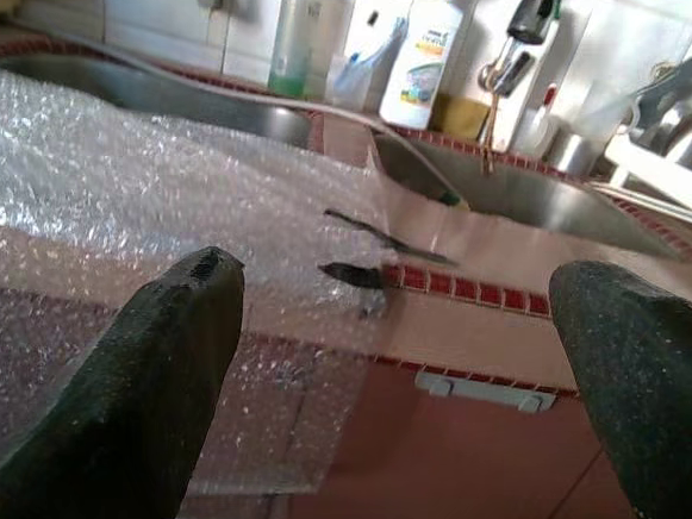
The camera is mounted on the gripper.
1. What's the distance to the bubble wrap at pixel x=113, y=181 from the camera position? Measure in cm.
31 cm.
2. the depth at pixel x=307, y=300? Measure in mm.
310 mm.
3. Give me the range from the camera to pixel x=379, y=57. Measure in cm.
75 cm.
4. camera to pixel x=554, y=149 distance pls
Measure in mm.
838 mm.
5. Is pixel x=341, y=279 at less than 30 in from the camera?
Yes.
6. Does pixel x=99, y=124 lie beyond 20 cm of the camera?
Yes.
